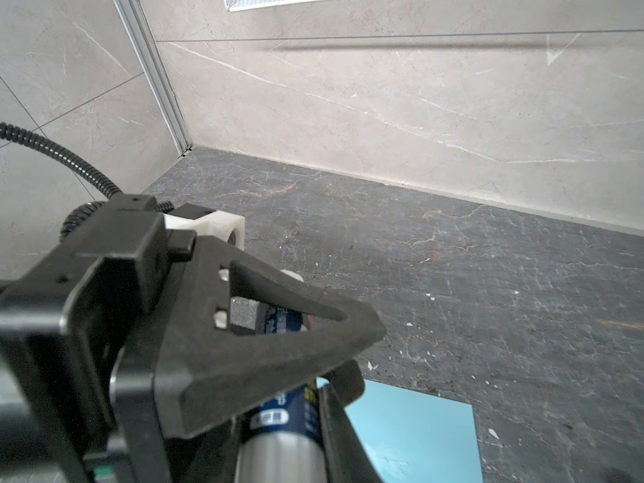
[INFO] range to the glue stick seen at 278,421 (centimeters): 7
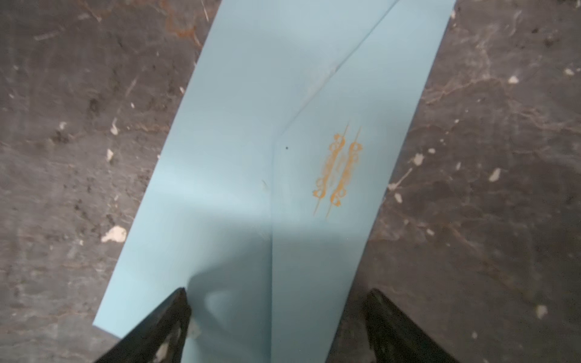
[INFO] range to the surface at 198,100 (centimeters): 10
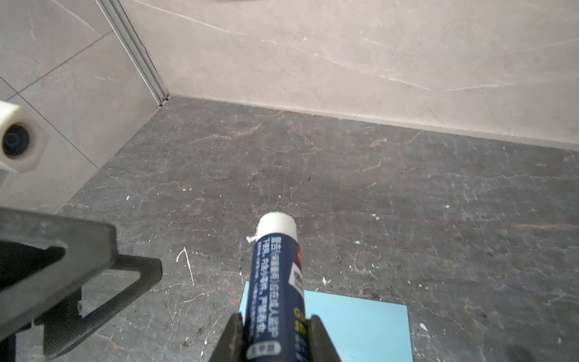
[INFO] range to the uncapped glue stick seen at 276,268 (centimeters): 10
